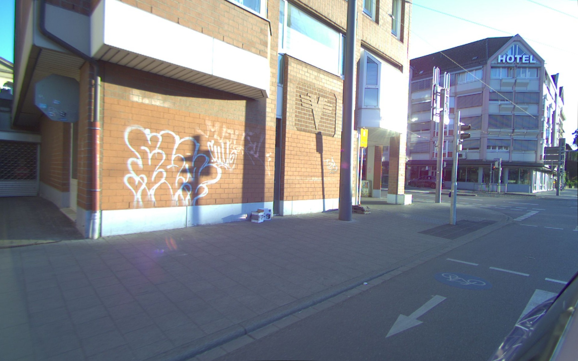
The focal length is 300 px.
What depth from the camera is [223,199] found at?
25.2 ft

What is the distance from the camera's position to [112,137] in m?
5.90

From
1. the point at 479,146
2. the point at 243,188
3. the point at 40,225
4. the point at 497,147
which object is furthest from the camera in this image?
the point at 479,146

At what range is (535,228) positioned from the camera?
30.0ft

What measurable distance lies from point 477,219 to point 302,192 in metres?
6.47

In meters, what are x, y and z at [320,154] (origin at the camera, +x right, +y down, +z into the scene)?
(1.24, -0.74, 10.33)

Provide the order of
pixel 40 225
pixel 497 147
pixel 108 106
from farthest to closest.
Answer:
pixel 497 147, pixel 40 225, pixel 108 106

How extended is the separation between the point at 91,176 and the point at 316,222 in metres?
5.44

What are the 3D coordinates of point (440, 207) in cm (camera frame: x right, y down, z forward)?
(693, 130, 1336)

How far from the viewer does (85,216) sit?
569 cm

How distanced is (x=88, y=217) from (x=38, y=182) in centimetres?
985

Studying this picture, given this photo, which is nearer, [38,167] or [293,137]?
[293,137]

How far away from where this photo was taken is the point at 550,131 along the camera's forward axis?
149ft

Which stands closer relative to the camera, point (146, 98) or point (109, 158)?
point (109, 158)

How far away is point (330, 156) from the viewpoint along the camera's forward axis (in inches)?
421

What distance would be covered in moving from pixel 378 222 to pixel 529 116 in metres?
41.8

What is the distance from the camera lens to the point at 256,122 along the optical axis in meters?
8.33

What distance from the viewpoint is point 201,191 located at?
723cm

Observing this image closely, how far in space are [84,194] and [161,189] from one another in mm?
1409

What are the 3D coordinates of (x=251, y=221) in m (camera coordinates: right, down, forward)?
(-0.90, 1.14, 7.96)

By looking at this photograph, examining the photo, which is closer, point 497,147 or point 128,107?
point 128,107

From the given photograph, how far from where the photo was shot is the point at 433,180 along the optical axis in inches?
1505

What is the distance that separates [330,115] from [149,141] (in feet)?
20.9
